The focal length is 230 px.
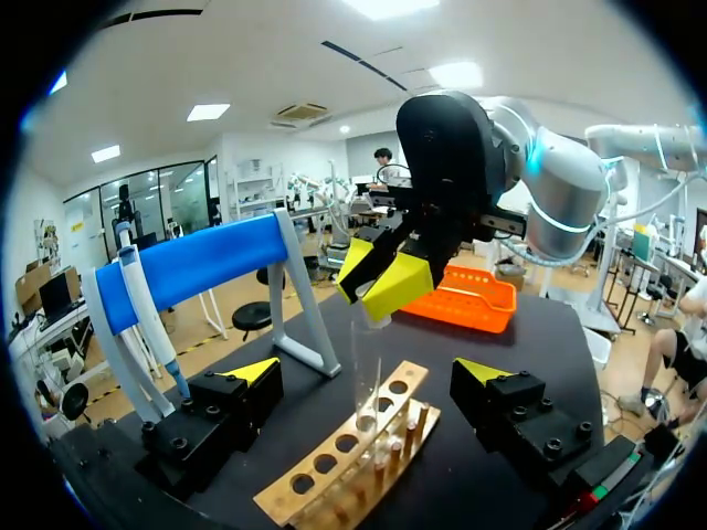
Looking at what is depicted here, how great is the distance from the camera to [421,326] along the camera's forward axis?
0.497m

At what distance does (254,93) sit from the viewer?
7.229 feet

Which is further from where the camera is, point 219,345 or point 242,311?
point 219,345

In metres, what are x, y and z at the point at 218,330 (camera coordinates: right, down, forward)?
(-1.314, 0.496, 1.776)

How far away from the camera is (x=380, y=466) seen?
0.161 meters

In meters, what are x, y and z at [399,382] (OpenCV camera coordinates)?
(0.041, 0.124, 0.251)

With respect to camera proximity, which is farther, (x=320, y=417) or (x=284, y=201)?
(x=284, y=201)

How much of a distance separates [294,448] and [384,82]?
3.678m

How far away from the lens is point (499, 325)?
0.429 meters

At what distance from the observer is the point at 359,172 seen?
6.062 m

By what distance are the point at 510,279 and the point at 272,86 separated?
3.639 meters

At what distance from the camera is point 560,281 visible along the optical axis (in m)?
2.334

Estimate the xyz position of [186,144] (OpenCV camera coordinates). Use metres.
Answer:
(-3.776, -2.792, 3.290)

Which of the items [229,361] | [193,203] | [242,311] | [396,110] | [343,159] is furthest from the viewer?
[343,159]

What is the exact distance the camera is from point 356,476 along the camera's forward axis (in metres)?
0.184

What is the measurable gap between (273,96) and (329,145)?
3.373m

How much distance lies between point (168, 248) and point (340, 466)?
0.276m

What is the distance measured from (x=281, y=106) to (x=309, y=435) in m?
4.215

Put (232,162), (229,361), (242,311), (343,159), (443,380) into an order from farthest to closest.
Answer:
(343,159) > (232,162) > (242,311) > (229,361) > (443,380)

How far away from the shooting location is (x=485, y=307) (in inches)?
16.85

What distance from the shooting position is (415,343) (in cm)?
44.3

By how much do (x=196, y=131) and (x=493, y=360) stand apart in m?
5.067
